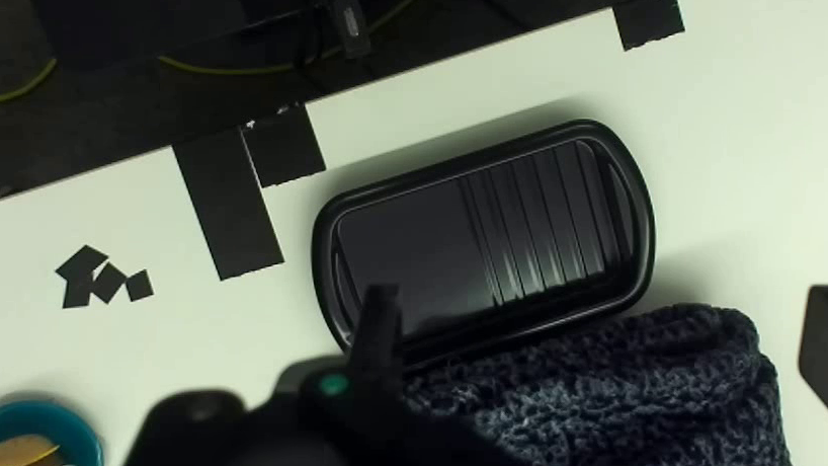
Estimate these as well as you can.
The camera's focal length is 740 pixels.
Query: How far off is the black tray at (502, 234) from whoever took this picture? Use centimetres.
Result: About 58.1 centimetres.
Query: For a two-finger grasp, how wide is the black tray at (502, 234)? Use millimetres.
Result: About 150 millimetres.
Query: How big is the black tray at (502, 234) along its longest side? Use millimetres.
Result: About 266 millimetres.
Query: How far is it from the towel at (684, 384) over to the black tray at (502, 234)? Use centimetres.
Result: About 17.2 centimetres.
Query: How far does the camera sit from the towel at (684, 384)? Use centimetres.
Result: About 51.6 centimetres.
